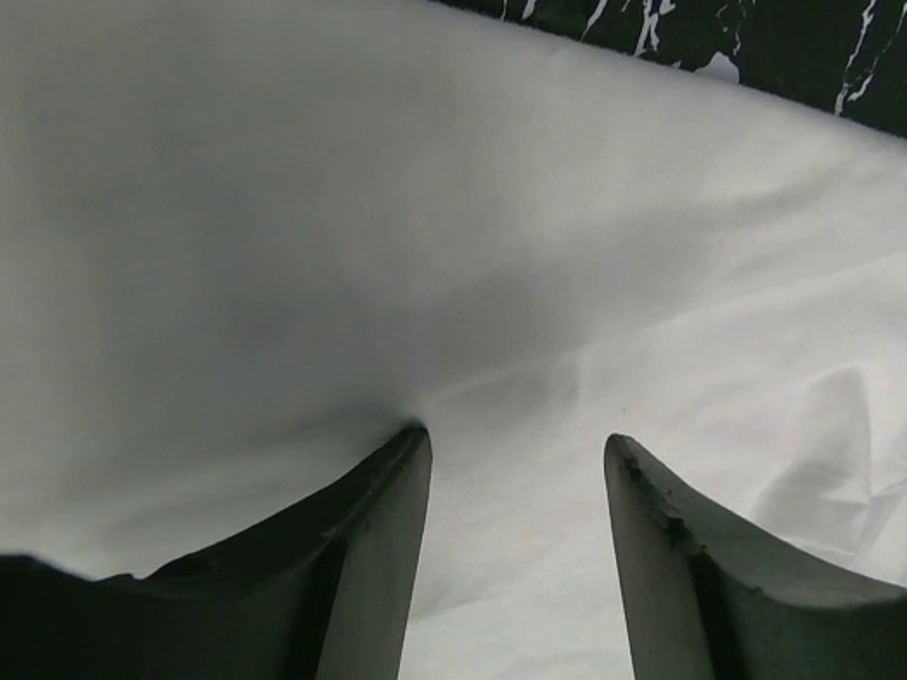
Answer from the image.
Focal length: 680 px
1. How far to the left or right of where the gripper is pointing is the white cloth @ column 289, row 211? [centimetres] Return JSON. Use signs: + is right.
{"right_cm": -3.7}
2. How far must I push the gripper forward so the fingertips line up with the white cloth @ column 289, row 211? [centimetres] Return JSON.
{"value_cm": 0.9}
